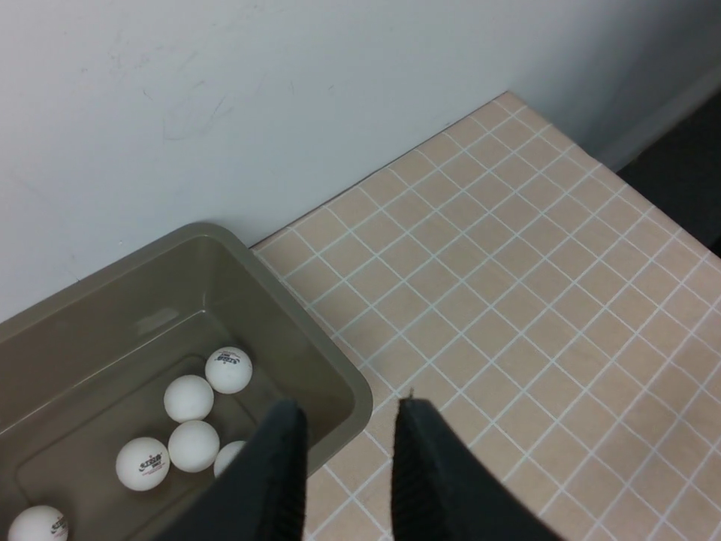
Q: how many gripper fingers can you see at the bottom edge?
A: there are two gripper fingers showing.
Q: Report the depth value at the spot at (568, 315). [cm]
A: 70.2
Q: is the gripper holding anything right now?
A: no, there's nothing between its fingers.
Q: How far away does the surface at (590, 468) sit from the point where this was shot, in cm?
A: 61.2
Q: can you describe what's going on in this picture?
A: a dark olive-grey bin with some small white balls in it sits on a beige surface with a pale grid pattern. there's a plain whitish wall behind it, and the dark, blurry tips of a gripper poke in from the bottom.
